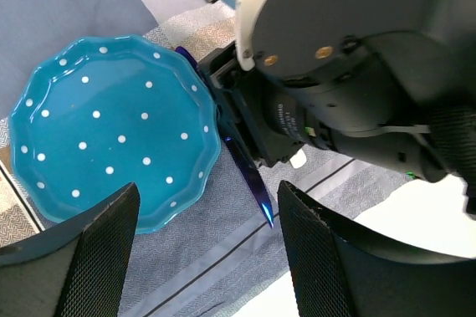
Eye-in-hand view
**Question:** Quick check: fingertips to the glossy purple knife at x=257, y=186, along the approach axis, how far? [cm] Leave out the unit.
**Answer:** 10

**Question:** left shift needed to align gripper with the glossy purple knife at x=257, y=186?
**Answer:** No.

